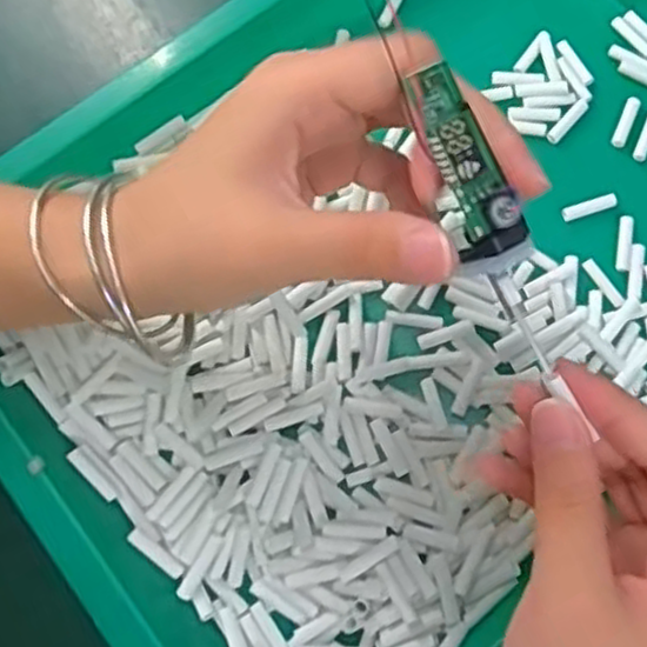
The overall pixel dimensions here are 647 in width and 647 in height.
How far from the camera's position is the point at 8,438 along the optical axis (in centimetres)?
31.1

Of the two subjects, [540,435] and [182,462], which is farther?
[182,462]

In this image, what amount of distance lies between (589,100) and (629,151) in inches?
1.12

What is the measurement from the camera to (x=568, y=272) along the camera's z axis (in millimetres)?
320

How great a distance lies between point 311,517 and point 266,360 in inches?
2.37

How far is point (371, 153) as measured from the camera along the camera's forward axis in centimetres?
25.9

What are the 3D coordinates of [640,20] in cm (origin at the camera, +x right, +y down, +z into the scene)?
(13.9, -13.4, 34.0)

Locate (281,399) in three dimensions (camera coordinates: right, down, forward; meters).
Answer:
(-0.014, 0.027, 0.325)

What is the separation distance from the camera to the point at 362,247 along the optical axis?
203 mm

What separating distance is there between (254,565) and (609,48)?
25.2 cm

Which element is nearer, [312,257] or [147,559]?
[312,257]

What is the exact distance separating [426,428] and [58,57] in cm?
23.0

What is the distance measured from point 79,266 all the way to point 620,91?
0.749 ft

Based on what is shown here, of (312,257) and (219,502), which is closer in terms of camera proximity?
(312,257)

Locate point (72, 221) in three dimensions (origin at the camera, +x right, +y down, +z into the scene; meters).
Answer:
(-0.070, -0.030, 0.252)

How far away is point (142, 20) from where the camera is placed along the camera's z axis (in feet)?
1.249

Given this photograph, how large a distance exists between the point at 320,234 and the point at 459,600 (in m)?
0.154

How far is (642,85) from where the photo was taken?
0.334 meters

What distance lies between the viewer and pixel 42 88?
0.379 metres

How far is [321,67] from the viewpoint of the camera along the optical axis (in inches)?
8.34

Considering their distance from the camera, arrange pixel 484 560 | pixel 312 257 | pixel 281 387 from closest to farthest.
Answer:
1. pixel 312 257
2. pixel 484 560
3. pixel 281 387

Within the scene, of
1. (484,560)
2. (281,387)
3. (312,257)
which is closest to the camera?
(312,257)

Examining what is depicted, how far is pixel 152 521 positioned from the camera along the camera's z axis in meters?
0.321
